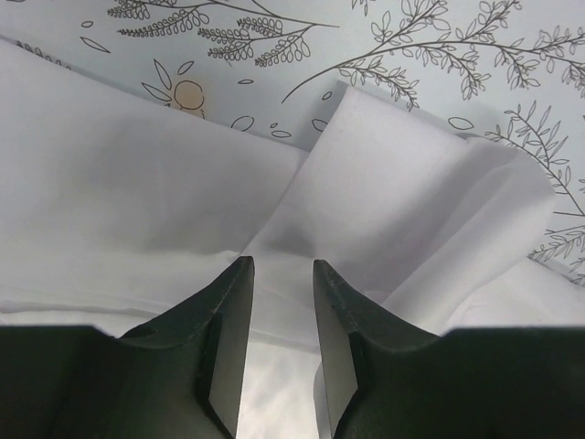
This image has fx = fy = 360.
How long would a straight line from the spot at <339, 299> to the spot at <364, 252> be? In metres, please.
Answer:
0.071 metres
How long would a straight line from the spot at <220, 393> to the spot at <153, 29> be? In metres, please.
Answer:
0.112 metres
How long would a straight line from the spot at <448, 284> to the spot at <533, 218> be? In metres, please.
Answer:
0.036 metres
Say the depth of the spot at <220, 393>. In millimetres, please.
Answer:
About 73 millimetres.
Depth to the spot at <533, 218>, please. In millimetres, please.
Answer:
The depth is 119 millimetres.
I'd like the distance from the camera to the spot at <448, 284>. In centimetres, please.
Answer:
13.2 centimetres.
